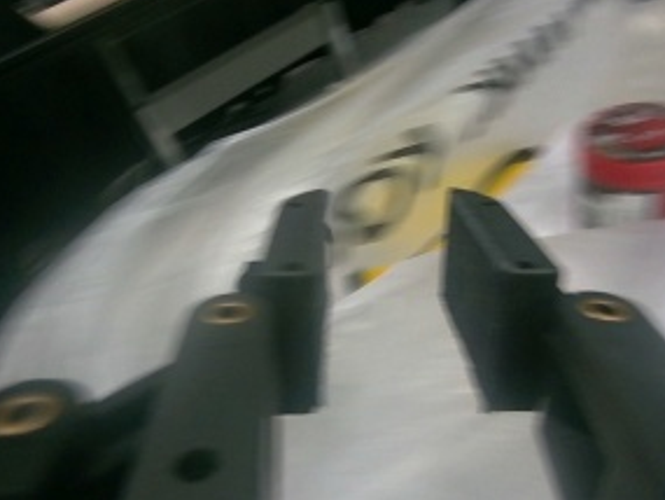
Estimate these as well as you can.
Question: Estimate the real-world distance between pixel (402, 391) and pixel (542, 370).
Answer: 22 cm.

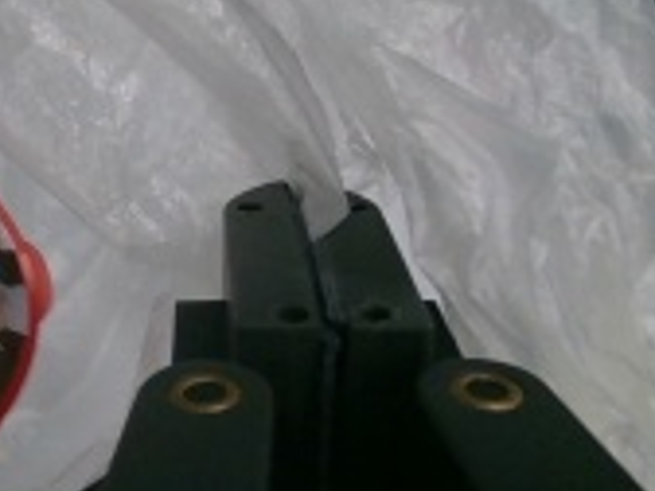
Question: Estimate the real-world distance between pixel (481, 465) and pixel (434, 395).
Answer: 1 cm.

